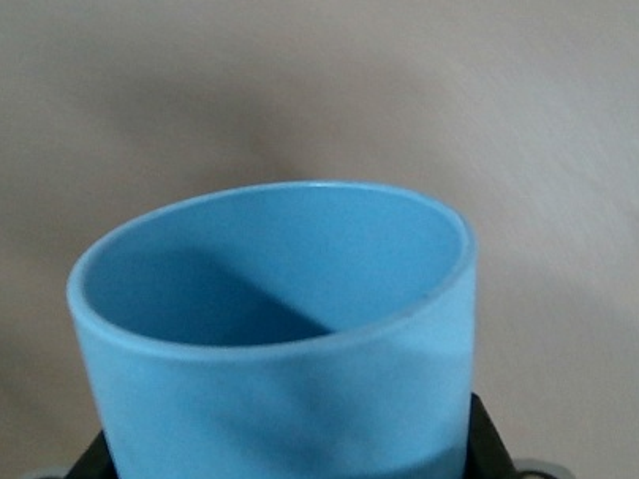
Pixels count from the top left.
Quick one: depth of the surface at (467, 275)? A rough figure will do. 0.11 m
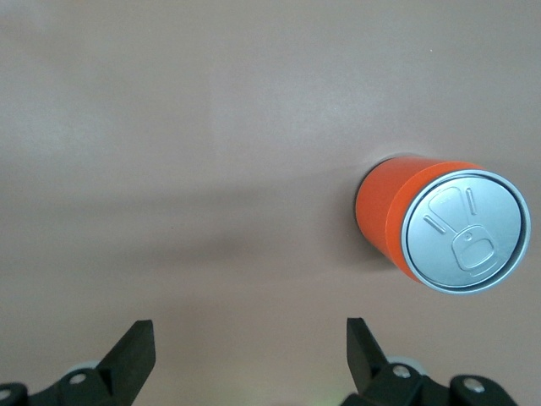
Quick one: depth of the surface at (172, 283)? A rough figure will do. 0.64 m
